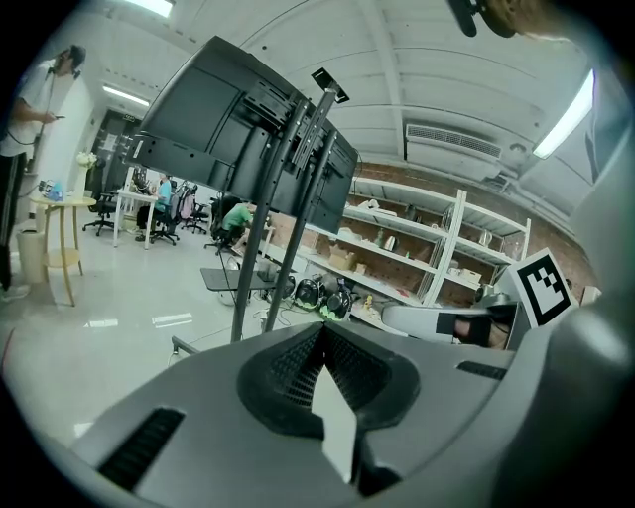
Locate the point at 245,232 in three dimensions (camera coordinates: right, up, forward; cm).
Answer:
(-148.8, 36.7, 280.1)

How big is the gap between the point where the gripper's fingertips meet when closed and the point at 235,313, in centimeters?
65.0

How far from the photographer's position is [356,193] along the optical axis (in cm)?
259.1

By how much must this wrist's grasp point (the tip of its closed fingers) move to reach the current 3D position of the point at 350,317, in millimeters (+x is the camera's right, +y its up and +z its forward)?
(417, -881, 1852)

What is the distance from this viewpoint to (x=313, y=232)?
2885mm

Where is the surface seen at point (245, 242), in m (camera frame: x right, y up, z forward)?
(-1.539, 0.174, 2.905)

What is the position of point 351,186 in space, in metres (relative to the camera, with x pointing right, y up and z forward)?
(0.509, 1.051, 2.283)

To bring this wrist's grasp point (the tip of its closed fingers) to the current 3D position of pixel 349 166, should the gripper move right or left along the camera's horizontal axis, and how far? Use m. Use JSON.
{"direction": "right", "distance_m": 0.213}

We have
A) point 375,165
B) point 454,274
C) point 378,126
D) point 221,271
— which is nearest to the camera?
point 221,271

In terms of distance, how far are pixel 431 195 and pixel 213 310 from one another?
2.630m

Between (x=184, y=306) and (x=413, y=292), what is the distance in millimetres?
2846

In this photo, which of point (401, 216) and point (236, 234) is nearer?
point (401, 216)

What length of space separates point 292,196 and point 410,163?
8.037 ft

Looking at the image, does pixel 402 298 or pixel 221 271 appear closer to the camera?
pixel 221 271

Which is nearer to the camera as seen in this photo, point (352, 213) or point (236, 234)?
point (352, 213)

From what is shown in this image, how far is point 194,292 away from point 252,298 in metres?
0.647

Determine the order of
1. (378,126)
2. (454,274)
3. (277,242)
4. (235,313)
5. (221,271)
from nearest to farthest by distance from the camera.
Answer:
(235,313)
(221,271)
(454,274)
(378,126)
(277,242)

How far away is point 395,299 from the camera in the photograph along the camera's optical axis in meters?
2.164

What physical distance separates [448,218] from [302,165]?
2.296m

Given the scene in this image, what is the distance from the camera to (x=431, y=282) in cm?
186.7

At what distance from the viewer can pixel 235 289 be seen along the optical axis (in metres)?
0.591

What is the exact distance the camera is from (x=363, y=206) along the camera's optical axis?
1954 mm

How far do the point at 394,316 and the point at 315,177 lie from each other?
0.695 meters

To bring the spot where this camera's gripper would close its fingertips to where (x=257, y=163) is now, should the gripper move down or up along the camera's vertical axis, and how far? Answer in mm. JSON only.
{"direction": "up", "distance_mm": 417}

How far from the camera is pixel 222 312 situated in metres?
1.212

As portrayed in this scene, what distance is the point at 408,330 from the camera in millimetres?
118

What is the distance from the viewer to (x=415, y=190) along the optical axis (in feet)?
5.202
